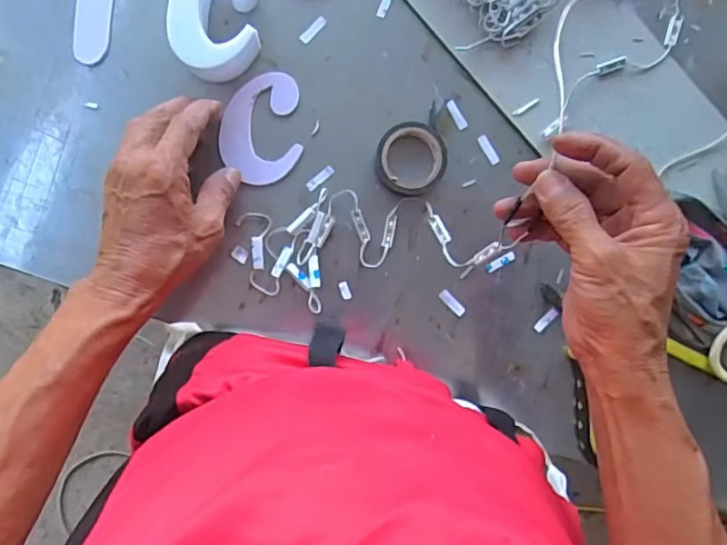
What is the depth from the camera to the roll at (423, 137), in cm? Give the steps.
Edges: (409, 121), (409, 196)
Actual span across the line of sight ~ 6.1 cm
Span in the image = 196 - 121 = 75 px
Focal length ~ 600 px
Distance = focal length * actual span / span in the image = 600 * 6.1 / 75 = 48.8 cm
